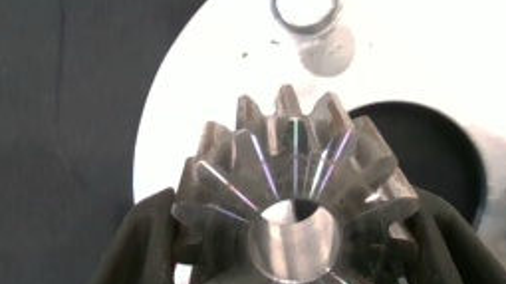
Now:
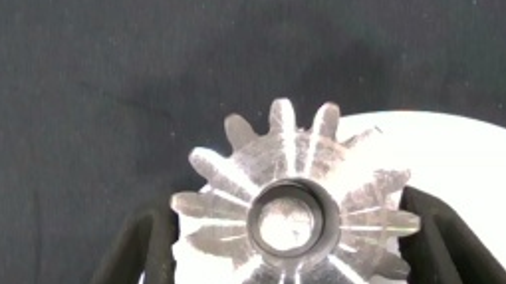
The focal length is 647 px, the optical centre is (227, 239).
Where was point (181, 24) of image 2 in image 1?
out of view
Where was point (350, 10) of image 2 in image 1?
out of view
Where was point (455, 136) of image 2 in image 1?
out of view
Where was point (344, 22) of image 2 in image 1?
out of view
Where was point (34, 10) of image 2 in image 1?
out of view
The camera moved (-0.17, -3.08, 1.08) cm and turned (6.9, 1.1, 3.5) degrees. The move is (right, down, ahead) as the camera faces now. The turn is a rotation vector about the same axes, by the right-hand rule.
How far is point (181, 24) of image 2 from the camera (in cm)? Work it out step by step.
In image 1: out of view, so can't triangulate
Depth: about 15.6 cm
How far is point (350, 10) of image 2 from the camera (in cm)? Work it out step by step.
In image 1: out of view, so can't triangulate
Depth: about 15.2 cm
